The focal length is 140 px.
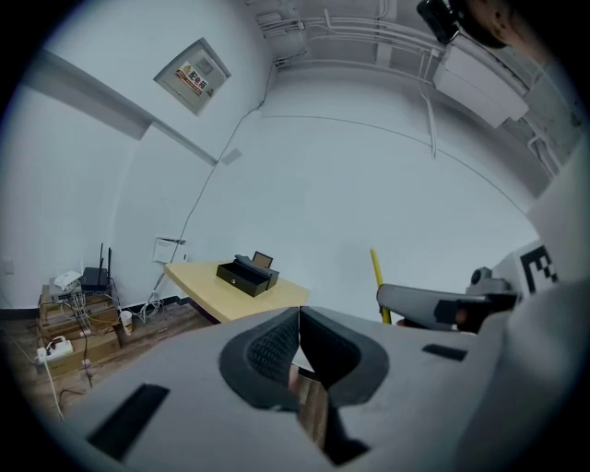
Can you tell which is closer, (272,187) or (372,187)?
(372,187)

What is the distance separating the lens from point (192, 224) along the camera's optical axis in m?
1.11

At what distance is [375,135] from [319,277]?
1181 millimetres

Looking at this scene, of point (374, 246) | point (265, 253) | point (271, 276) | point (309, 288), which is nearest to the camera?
point (271, 276)

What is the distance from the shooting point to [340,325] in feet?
0.25

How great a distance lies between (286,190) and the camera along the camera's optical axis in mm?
1018

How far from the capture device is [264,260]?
3.263 ft

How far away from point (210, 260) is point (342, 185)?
49.77 inches

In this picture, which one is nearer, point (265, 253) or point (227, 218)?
point (265, 253)

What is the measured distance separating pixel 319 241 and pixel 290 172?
1.885 ft

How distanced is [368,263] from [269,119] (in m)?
1.56

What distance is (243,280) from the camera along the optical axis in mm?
572

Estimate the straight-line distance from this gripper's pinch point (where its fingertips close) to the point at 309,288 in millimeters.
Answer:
867

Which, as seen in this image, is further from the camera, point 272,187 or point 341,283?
point 272,187

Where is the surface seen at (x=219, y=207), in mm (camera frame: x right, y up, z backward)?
(-693, 252, -1159)

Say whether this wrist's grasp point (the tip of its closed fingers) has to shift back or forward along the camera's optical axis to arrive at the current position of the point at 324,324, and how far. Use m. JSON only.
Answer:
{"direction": "back", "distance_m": 0.029}

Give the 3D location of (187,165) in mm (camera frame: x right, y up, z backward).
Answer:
(-872, 564, -879)

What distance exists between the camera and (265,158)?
3.589ft

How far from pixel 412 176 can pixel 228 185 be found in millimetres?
1518

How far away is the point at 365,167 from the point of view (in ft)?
2.92

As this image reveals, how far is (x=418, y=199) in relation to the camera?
777mm

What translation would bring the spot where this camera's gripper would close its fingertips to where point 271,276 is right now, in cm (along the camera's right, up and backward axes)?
(-13.4, -15.4, -57.8)

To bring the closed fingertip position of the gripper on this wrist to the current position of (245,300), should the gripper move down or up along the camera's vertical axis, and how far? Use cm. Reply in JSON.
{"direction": "down", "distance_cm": 21.0}

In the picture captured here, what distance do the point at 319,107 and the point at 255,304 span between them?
5.302 feet

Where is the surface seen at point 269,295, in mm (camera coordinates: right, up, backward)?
(-129, -292, -639)

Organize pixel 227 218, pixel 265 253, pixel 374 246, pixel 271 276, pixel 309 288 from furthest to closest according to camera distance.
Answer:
1. pixel 227 218
2. pixel 265 253
3. pixel 309 288
4. pixel 374 246
5. pixel 271 276

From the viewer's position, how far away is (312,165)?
0.99 meters
